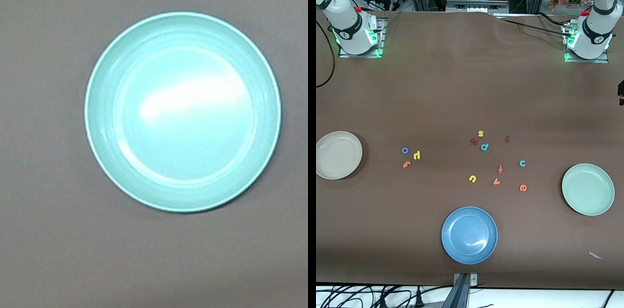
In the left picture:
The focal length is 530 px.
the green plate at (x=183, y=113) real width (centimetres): 19.9
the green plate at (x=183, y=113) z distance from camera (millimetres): 547
